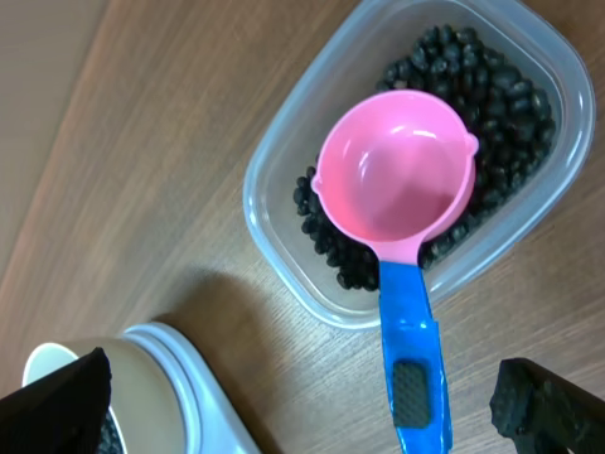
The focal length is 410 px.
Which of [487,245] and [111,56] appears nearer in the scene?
[487,245]

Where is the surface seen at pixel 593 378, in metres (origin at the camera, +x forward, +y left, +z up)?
(0.207, -0.151, -0.079)

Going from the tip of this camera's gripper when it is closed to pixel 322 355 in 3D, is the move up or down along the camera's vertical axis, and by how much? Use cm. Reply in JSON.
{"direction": "down", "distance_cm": 6.0}

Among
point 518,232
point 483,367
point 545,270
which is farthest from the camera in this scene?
point 483,367

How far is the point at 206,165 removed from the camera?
0.348 metres

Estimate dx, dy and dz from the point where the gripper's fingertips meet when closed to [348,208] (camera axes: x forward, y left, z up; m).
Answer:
(0.116, -0.023, 0.044)

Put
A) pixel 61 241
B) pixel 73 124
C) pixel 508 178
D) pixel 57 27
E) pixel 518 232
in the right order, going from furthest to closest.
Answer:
1. pixel 61 241
2. pixel 73 124
3. pixel 57 27
4. pixel 508 178
5. pixel 518 232

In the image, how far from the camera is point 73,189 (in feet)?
1.557

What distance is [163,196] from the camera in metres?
0.385

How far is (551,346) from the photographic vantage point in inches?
8.53

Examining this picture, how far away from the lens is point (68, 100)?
0.461m

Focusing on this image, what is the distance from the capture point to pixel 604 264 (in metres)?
0.200

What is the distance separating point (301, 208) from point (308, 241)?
0.80 inches

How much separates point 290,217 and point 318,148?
4.4 cm

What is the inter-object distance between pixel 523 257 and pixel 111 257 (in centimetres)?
39.9

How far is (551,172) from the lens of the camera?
0.151 metres

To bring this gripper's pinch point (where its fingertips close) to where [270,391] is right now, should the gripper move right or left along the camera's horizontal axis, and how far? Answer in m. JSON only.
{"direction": "left", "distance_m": 0.027}

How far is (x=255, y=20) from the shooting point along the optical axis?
0.304 m

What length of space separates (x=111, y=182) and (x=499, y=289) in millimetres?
381

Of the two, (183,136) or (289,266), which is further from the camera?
(183,136)

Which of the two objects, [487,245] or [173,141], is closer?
[487,245]

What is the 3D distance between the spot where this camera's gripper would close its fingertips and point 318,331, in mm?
212

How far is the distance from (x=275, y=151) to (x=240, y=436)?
24.3cm

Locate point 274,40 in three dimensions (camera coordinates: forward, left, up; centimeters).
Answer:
(29.6, 2.0, 13.5)

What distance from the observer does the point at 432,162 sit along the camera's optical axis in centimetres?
20.5

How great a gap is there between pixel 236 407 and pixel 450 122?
0.299 metres

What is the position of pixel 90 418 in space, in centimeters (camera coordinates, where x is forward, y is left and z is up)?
(8.7, 4.5, -4.1)
